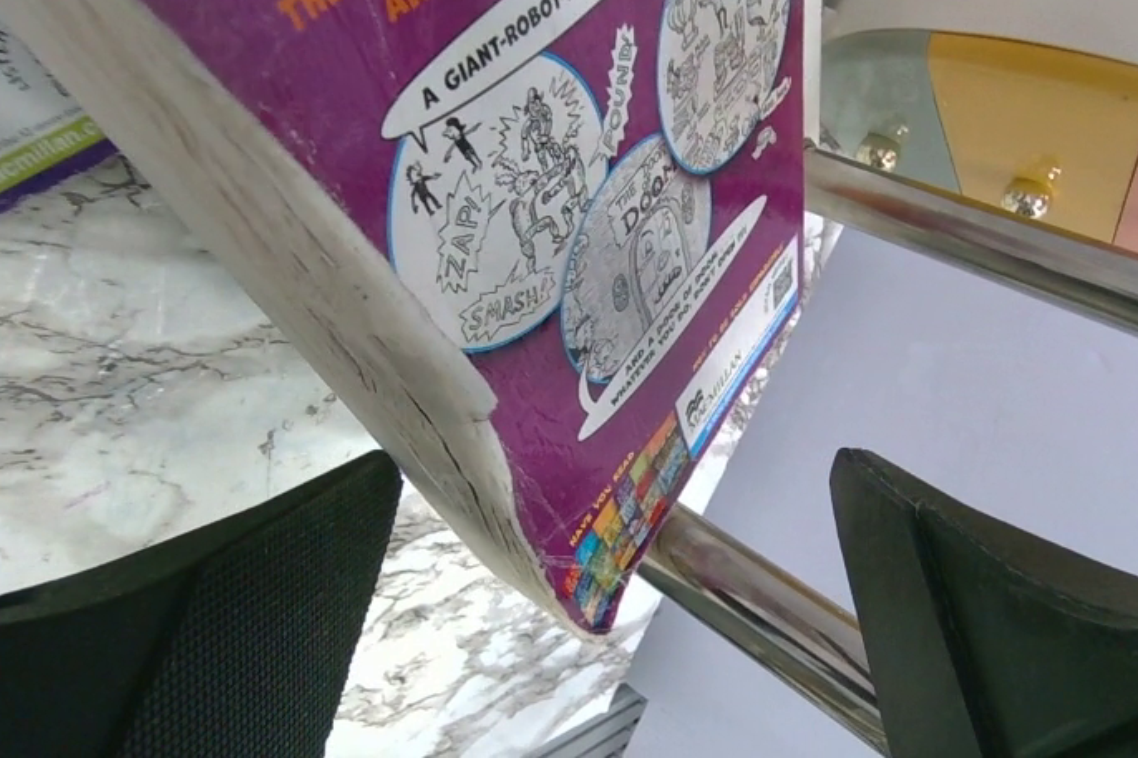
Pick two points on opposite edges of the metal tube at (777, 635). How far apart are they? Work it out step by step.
True size ≈ 2.4 cm
Edge pixels: (757, 663), (811, 589)
Size in the image = √((811 − 757)² + (663 − 589)²) = 92 px
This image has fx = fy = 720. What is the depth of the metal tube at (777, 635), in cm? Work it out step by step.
Distance = focal length × true size / size in the image = 720 × 2.4 / 92 = 18.8 cm
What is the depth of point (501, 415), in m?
0.115
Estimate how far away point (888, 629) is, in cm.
11.4
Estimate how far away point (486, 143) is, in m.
0.096
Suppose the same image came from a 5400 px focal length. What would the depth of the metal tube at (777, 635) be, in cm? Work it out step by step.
Distance = focal length × true size / size in the image = 5400 × 2.4 / 92 = 140.9 cm
